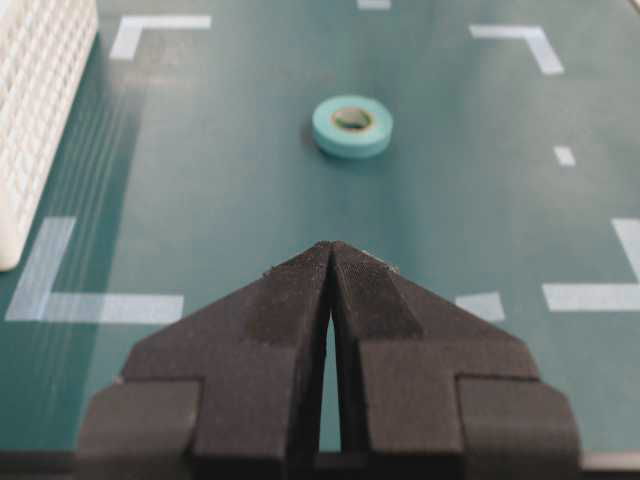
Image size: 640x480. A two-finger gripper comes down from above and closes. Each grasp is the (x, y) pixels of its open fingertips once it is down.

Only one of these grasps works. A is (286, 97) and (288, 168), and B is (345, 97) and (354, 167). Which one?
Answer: B

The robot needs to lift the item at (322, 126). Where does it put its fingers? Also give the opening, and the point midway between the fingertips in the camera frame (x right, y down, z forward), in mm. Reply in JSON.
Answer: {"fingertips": [[297, 124], [406, 136]], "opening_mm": 74, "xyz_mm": [29, -71, 430]}

